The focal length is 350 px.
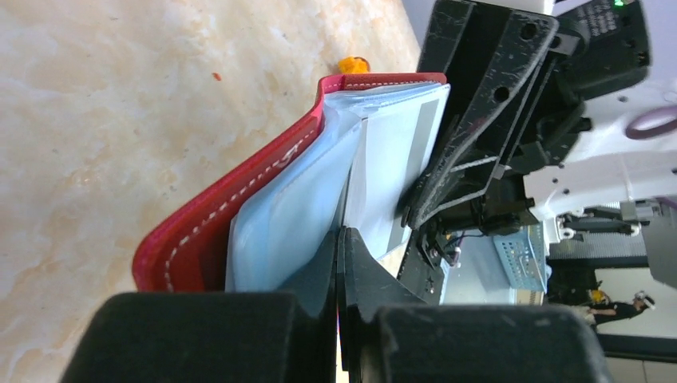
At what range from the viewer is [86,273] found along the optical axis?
172 mm

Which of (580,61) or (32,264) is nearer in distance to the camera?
(32,264)

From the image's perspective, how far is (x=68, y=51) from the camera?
180 millimetres

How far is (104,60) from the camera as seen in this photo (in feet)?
0.638

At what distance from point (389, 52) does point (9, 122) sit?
1.564ft

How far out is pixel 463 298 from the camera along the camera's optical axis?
62.2cm

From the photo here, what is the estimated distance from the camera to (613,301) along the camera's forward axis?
3971mm

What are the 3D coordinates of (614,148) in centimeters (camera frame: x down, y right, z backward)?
(-4.0, 25.1, -31.6)

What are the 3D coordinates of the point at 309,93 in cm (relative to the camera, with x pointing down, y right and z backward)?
(-9.9, -3.5, -34.8)

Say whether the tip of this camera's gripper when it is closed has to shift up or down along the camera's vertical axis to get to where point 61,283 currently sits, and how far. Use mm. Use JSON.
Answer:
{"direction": "down", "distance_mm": 25}

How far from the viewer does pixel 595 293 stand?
4.056 metres

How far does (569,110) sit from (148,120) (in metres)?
0.313

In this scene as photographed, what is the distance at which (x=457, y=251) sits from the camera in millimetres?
609

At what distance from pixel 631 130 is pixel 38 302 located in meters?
0.424

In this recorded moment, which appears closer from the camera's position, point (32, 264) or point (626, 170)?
point (32, 264)

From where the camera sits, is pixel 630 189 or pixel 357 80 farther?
pixel 630 189

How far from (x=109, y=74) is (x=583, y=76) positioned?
0.305 metres

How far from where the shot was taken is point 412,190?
172 millimetres

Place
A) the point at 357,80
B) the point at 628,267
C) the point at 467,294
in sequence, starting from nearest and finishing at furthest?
the point at 357,80 → the point at 467,294 → the point at 628,267

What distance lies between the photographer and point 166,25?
9.05 inches

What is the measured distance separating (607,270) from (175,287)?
523.3 centimetres

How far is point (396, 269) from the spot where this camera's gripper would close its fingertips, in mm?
309

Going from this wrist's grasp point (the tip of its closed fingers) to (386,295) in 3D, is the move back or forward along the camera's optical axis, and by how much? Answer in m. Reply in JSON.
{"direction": "back", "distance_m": 0.066}

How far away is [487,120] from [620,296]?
5.073 m

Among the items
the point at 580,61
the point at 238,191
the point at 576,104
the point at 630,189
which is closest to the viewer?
the point at 238,191

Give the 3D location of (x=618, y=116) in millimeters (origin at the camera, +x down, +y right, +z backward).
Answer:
(-64, 233, -290)

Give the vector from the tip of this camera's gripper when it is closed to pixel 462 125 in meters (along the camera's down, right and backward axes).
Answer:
(-0.053, 0.060, -0.026)
